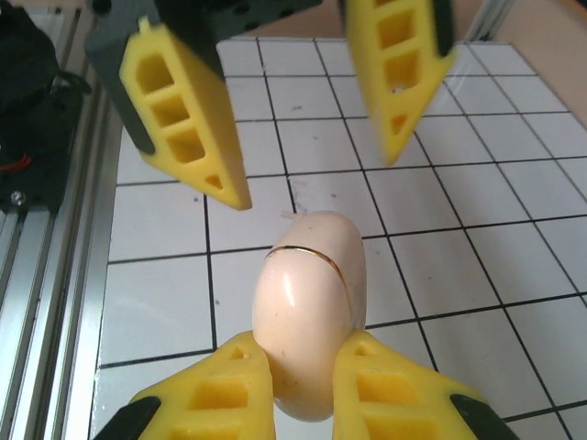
From the camera, how far is the closed charging case at pixel (307,302) (centimeters)? Digits only.

7.7

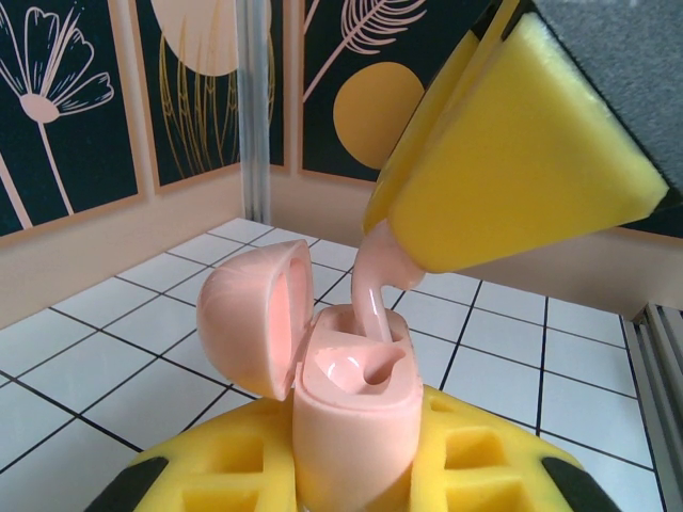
From the camera, how far is the charging case at pixel (354,421) (centimeters)? Digits only.

6.2

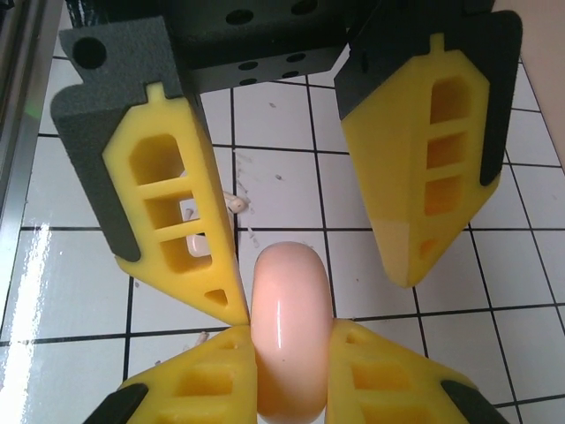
From the camera, how far is pixel (354,41) (centimeters)? Digits only.

10.7

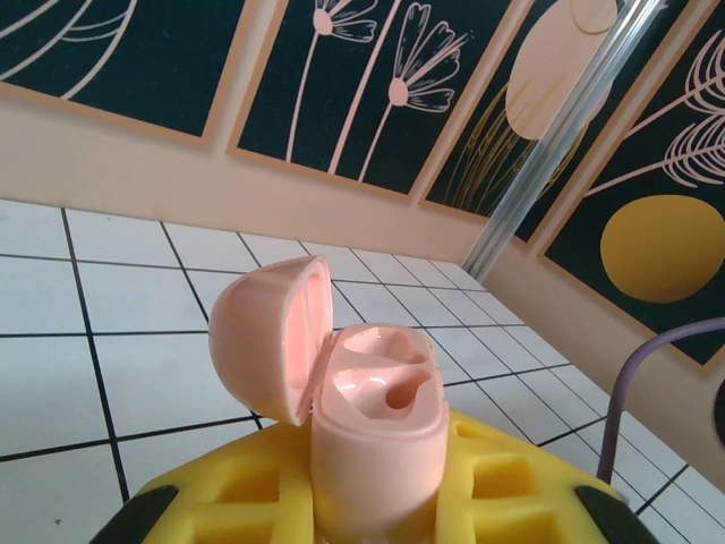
From the camera, how far is the lid at pixel (266,340) (centimeters)? Digits only.

6.6

